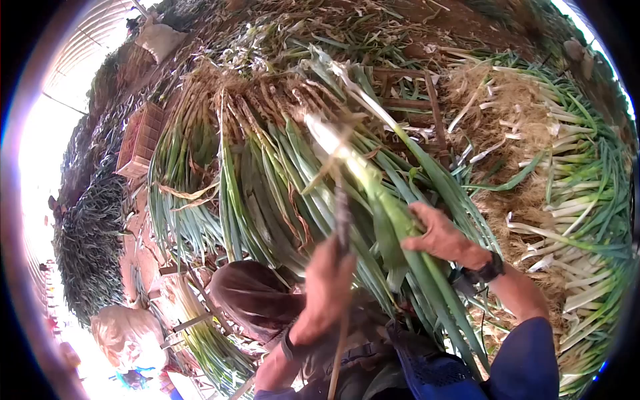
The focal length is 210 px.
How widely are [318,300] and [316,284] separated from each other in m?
0.026

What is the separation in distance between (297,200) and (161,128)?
1629 mm

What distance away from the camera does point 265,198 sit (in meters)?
0.596

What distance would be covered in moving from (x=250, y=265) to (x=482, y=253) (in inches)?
21.47

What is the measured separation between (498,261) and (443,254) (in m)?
0.106

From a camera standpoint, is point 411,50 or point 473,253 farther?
point 411,50

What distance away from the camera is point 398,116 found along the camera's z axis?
3.295ft

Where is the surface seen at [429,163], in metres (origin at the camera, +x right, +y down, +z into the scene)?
(0.250, -0.105, 0.490)

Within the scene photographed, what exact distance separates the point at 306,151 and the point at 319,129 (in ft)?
0.252

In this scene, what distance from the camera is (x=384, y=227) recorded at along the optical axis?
36.8 centimetres

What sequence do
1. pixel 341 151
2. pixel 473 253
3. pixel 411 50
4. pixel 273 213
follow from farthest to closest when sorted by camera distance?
pixel 411 50, pixel 273 213, pixel 341 151, pixel 473 253

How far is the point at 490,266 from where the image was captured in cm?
24.9

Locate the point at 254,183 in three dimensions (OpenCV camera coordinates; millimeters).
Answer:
(-249, -64, 608)

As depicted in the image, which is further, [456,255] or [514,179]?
[514,179]

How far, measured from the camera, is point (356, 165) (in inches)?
16.49

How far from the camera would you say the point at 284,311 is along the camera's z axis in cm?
44.0

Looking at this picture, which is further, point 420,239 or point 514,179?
point 514,179

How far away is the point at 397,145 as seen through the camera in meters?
0.946

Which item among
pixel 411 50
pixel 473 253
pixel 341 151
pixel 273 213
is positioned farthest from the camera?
pixel 411 50

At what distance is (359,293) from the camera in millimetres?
514

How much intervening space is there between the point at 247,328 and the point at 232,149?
55.5 centimetres

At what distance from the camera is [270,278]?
54.5cm

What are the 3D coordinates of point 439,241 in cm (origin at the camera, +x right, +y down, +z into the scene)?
(16.3, 6.0, 28.4)
